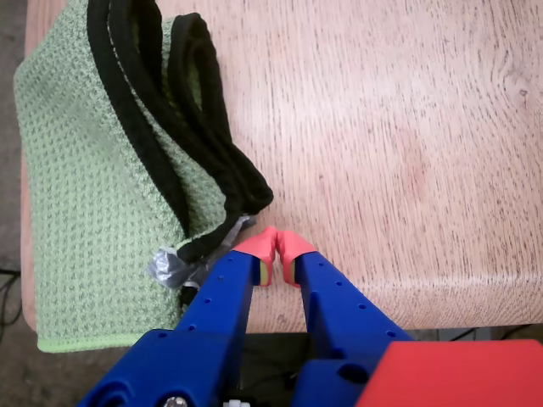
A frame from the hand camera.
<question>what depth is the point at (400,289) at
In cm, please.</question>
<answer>~22.0 centimeters</answer>
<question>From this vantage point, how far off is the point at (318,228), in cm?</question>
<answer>~22.8 centimeters</answer>
